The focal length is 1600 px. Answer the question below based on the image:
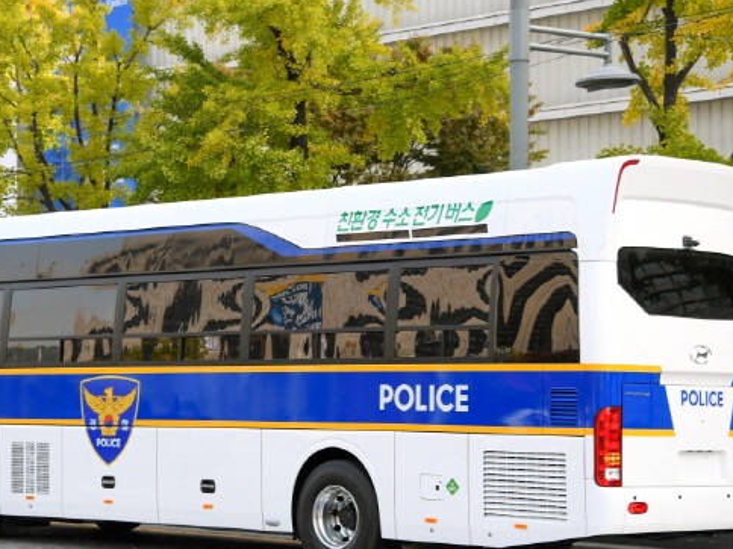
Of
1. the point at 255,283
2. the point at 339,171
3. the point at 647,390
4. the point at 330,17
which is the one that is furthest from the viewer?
the point at 339,171

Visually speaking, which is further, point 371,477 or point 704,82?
point 704,82

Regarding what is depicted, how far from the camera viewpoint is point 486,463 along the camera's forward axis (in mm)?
13107

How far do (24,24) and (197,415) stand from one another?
15.1 metres

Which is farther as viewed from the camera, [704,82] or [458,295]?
[704,82]

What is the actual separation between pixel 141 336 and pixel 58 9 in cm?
1519

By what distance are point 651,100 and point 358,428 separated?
15.5m

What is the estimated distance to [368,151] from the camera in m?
38.1

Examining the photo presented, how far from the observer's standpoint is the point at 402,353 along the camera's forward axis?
1379 cm

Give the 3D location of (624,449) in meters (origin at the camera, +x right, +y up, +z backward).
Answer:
(2.00, -1.36, -12.49)

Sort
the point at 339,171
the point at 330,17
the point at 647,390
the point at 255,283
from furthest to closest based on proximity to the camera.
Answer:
the point at 339,171 → the point at 330,17 → the point at 255,283 → the point at 647,390

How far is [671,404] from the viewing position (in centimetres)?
1284

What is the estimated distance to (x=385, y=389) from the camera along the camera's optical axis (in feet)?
45.5

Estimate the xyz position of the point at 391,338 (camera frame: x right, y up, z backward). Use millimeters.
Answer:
(216, -549, -13850)

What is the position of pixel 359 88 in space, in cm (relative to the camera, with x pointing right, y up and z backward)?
(-11, 292, -2524)

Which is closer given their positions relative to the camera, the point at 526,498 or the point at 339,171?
the point at 526,498

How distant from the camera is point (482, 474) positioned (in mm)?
13120

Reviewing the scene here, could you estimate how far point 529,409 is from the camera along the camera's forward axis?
12.8 m

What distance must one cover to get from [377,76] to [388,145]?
1239 mm

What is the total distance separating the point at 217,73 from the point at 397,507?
14.0m

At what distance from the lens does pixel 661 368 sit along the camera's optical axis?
12.8 metres

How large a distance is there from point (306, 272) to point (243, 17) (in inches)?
410

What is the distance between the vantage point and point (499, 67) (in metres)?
25.8
